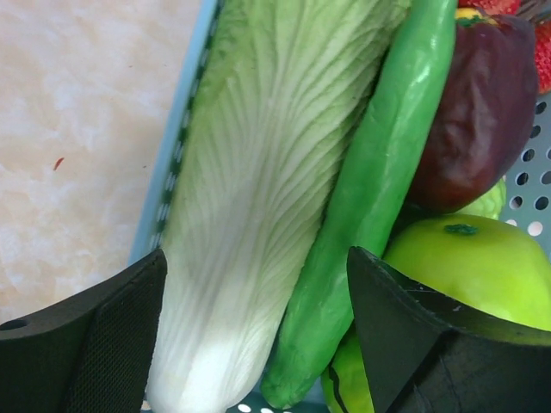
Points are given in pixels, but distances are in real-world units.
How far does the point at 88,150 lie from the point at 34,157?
0.104 feet

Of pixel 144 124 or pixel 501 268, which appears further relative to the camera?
pixel 144 124

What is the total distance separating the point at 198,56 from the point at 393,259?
0.400 ft

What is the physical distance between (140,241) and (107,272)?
9.2 centimetres

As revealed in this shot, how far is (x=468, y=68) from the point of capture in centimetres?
13.9

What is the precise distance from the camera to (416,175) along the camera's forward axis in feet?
0.512

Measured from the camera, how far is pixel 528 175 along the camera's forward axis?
227 millimetres

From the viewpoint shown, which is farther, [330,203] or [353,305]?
[330,203]

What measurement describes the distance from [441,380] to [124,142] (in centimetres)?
21.3

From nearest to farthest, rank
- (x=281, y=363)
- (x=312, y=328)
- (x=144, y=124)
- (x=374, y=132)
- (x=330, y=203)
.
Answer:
(x=374, y=132)
(x=330, y=203)
(x=312, y=328)
(x=281, y=363)
(x=144, y=124)

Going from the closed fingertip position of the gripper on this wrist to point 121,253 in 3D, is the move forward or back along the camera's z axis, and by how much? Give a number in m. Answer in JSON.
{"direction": "forward", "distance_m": 0.081}

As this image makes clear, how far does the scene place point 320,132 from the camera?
0.141 metres

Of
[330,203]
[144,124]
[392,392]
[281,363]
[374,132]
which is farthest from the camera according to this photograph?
[144,124]

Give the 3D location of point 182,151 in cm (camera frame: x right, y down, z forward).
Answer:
(-4.1, -2.4, 16.2)

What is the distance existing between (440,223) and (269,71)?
0.100m

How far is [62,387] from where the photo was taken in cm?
6.8

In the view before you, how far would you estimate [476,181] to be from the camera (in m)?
0.151

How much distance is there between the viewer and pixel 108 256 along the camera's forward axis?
0.229 m

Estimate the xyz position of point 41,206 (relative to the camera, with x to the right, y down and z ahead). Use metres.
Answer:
(-0.143, 0.000, 0.219)

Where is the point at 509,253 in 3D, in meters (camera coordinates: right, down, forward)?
(0.090, 0.018, 0.147)

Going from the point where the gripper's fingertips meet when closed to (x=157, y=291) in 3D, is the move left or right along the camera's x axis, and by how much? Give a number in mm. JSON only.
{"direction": "left", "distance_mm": 35}

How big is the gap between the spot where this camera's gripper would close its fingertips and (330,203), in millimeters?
37

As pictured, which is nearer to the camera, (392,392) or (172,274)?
(392,392)

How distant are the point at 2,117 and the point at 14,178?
0.121ft

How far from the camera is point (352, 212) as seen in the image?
0.150m

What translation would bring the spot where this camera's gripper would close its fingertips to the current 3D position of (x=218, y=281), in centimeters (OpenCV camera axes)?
(-1.7, 1.2, 0.3)

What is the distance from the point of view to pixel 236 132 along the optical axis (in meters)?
0.141
